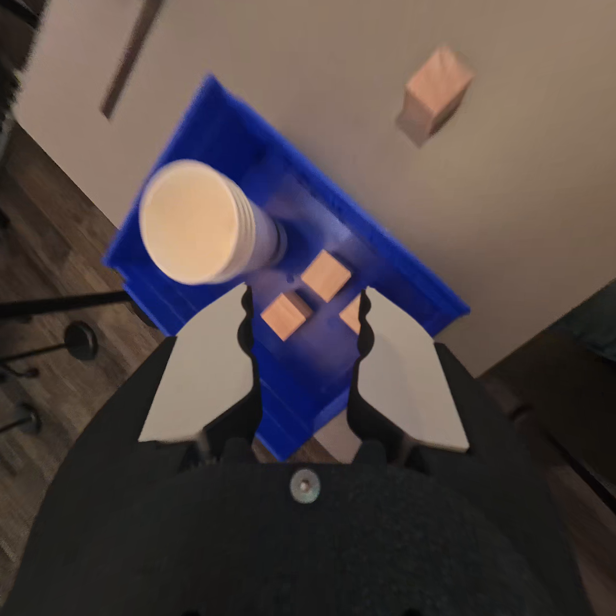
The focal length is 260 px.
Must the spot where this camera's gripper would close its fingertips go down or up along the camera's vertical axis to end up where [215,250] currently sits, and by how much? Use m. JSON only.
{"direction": "up", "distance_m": 0.034}

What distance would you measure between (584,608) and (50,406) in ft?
8.377

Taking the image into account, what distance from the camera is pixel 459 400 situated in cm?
7.1

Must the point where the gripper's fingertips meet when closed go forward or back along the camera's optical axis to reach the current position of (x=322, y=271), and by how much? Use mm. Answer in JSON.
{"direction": "forward", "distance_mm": 127}

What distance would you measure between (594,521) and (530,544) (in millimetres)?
1534

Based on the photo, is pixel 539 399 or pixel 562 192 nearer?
pixel 562 192

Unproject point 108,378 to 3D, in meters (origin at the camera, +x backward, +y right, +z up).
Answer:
(-1.549, -1.195, -0.424)

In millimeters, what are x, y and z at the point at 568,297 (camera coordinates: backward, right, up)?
(-247, 249, 10)

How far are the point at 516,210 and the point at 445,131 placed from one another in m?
0.104

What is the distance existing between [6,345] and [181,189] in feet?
8.359

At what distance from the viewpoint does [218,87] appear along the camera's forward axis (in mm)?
219

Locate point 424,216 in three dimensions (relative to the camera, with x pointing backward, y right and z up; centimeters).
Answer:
(-27.2, 12.3, 9.6)

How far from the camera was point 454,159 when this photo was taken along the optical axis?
25.7 cm

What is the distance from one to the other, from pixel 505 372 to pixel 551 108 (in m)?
0.271

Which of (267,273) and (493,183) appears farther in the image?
(267,273)

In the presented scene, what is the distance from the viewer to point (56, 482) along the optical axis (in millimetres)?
52

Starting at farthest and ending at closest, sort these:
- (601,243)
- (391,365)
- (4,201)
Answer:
1. (4,201)
2. (601,243)
3. (391,365)

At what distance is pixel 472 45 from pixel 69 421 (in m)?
2.486

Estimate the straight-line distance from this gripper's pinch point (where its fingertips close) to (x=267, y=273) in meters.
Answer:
0.196

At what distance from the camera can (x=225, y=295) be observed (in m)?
0.112

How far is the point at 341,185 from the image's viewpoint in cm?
29.1

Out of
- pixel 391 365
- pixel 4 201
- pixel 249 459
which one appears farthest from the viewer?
pixel 4 201

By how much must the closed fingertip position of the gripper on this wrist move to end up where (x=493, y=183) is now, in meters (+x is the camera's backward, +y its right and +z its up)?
(-0.107, 0.181, 0.111)

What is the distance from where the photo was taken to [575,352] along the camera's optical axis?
29.3 centimetres

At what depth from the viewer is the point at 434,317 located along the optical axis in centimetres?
23.8

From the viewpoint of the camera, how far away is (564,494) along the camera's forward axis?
95.1 cm
